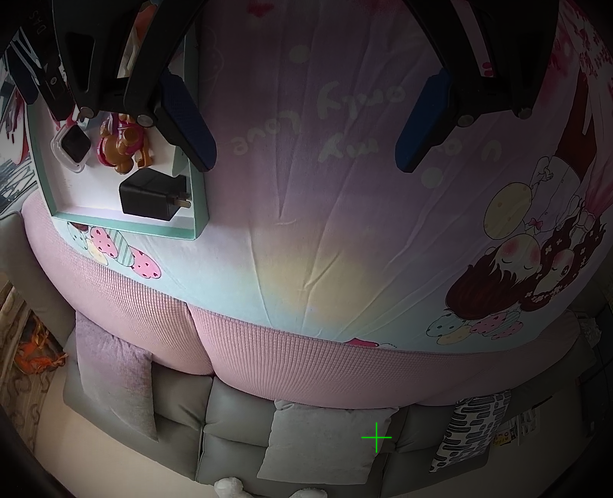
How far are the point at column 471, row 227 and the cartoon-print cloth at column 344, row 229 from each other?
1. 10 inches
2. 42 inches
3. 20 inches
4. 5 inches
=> 4
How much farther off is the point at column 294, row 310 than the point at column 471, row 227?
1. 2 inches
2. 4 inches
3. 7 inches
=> 2
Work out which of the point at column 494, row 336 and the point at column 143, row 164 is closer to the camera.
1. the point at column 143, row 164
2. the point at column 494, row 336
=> 1
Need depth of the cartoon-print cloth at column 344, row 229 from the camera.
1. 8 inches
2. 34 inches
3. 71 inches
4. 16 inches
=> 1
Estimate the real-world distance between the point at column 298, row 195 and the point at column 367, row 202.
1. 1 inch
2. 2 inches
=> 2
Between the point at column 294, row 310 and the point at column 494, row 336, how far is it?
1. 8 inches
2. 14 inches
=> 2
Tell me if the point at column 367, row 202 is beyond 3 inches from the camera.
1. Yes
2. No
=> 1
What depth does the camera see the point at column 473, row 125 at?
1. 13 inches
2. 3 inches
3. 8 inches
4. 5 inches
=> 4
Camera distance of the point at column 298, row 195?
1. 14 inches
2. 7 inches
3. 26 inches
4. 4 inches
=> 2
